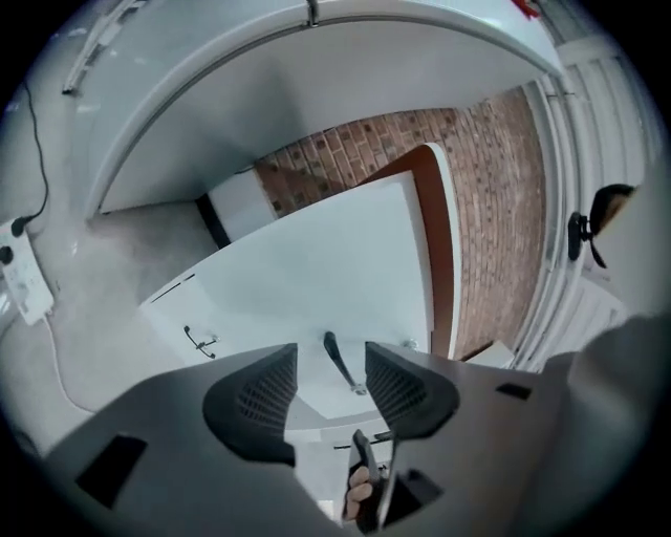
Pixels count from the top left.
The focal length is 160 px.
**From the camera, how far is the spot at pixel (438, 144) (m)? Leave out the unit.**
0.608

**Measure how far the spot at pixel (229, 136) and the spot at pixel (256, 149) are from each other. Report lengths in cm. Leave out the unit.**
18.0

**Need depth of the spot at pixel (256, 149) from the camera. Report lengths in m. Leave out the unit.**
0.483

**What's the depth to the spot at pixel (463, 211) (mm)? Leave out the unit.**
743

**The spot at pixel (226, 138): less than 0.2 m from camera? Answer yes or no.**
no

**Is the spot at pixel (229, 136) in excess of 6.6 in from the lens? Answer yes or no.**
yes

